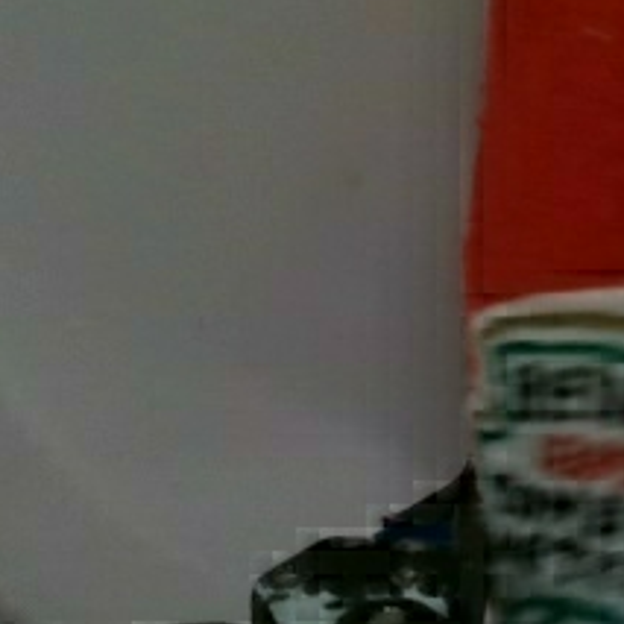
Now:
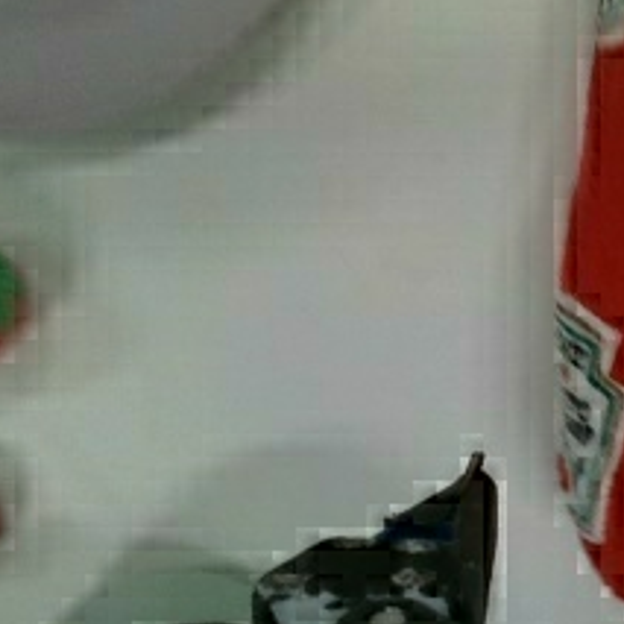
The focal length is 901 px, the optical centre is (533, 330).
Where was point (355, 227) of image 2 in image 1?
out of view
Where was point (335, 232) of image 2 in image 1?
out of view
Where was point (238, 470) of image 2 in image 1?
out of view
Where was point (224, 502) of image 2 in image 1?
out of view
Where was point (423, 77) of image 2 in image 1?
out of view
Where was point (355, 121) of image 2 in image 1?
out of view
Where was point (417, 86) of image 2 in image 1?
out of view
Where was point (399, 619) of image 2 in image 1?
on the gripper
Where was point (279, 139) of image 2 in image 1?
out of view
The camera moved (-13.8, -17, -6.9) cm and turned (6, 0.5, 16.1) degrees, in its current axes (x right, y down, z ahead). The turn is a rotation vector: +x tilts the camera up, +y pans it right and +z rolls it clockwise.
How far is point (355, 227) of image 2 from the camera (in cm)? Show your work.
In image 1: out of view, so can't triangulate
Depth ~ 29.7 cm
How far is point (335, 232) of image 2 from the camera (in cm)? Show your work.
In image 1: out of view, so can't triangulate
Depth ~ 29.7 cm
